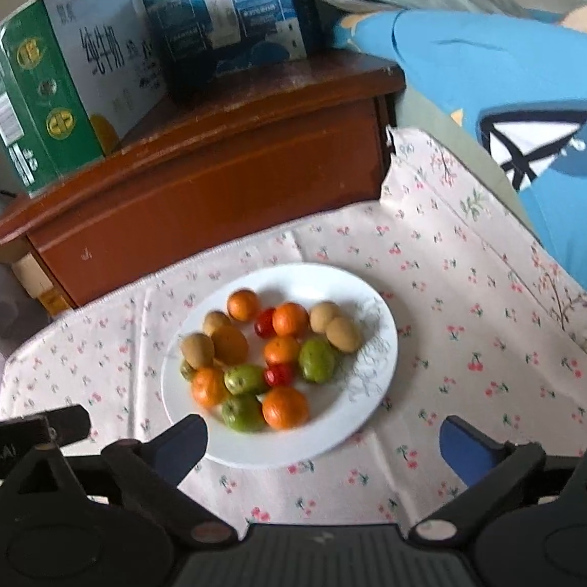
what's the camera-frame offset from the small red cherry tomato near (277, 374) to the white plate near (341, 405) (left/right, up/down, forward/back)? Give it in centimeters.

4.6 right, 2.2 down, 0.1 back

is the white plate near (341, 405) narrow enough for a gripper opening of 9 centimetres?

no

